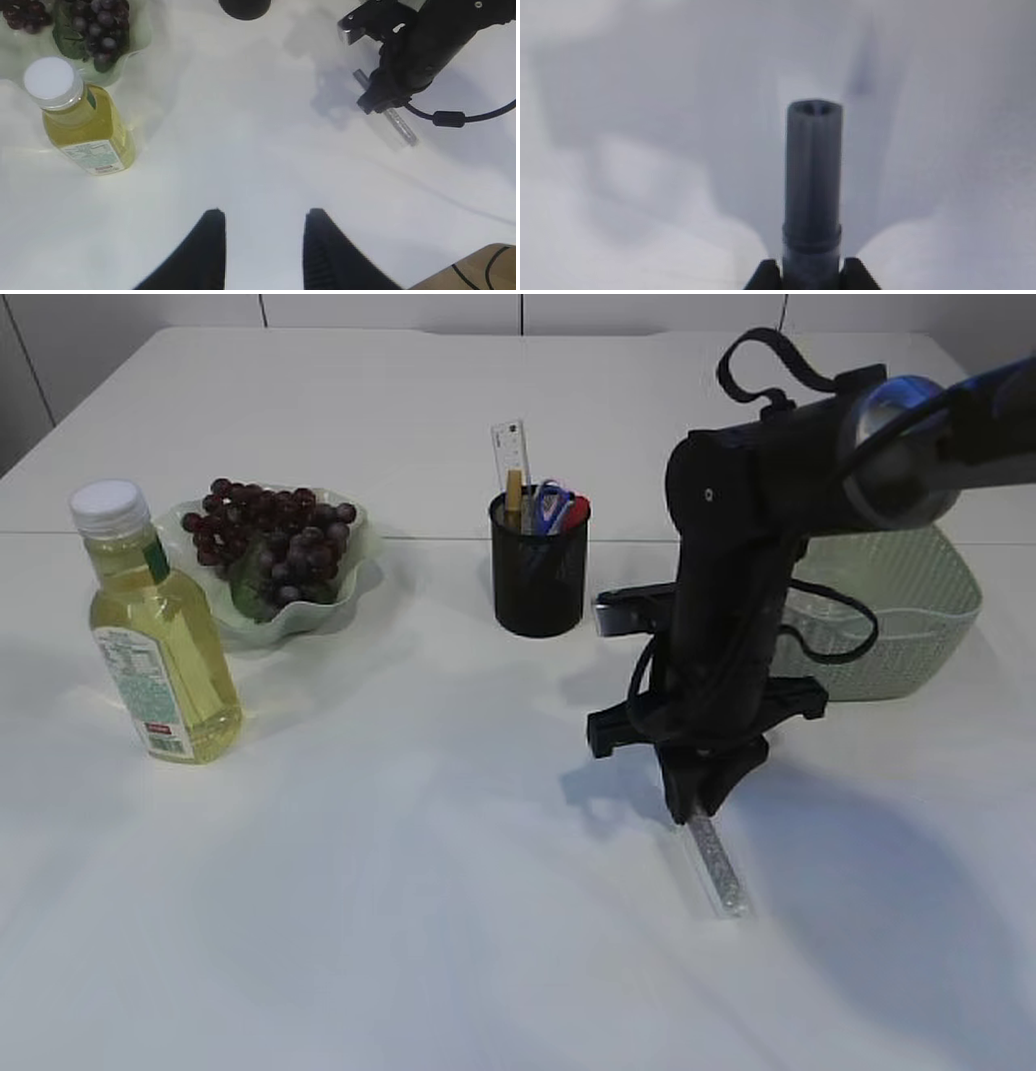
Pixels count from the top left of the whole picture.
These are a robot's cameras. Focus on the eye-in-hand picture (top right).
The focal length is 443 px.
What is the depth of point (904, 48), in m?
0.11
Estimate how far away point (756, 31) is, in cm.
10.8
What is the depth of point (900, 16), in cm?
10.6
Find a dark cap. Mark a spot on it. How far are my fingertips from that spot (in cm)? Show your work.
Where the fingertips would meet: pixel (807, 272), depth ≈ 12.1 cm
Dark cap: pixel (811, 179), depth ≈ 9.6 cm
Ahead = object depth − fingertip depth = 9.6 − 12.1 = -2.5 cm
Right of the fingertips ≈ 0.1 cm
Down from the fingertips ≈ -2.5 cm
Straight-line distance = √(ahead² + right² + down²) = √((-2.5)² + 0.1² + (-2.5)²) = 3.5 cm
